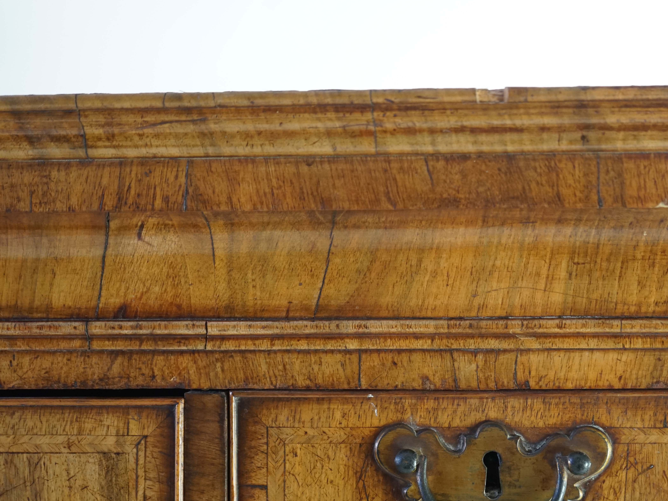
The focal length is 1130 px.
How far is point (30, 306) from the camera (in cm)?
53.3
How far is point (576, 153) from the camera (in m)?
0.486
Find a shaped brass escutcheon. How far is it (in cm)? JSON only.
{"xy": [492, 476], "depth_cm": 53.1}
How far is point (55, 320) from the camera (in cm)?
53.0
